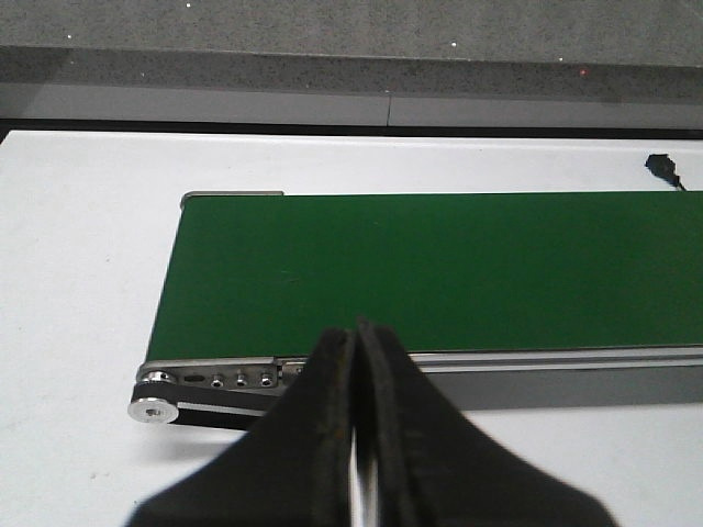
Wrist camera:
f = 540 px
- depth difference (the point at (409, 65) farther than the point at (414, 369)): 46.5 centimetres.
- farther from camera (the point at (75, 19) vs the point at (629, 393)): The point at (75, 19).
- how much farther the point at (51, 65) is than the point at (473, 200): 10.8 centimetres.
- the point at (546, 187) observed depth: 56.7 centimetres.
- the point at (546, 187) distance from the point at (473, 200): 16.7 centimetres.
